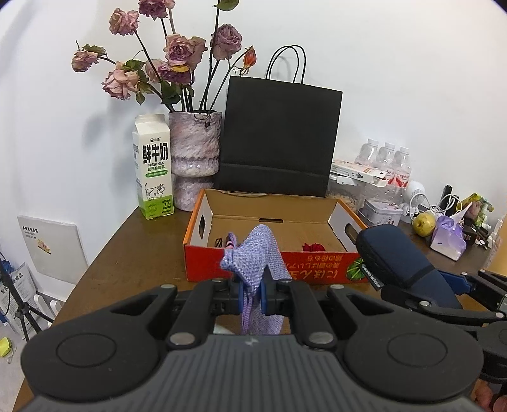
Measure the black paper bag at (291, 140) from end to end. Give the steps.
Physical size ≈ 24.9 cm
Endpoints: (222, 131), (334, 146)
Size in pixels = sqrt((334 - 222)^2 + (146 - 131)^2) = 113 px
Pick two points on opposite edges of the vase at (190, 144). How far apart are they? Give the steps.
Physical size ≈ 11.0 cm
Endpoints: (170, 144), (219, 144)
Size in pixels = 219 - 170 = 49 px
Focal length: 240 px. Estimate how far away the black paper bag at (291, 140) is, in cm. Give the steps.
Distance = focal length * physical size / size in pixels = 240 * 24.9 / 113 = 52.9 cm
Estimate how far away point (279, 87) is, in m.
0.45
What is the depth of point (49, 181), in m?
0.63
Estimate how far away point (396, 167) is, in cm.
60.6
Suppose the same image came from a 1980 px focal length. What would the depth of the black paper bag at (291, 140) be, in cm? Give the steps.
Distance = focal length * physical size / size in pixels = 1980 * 24.9 / 113 = 436.3 cm
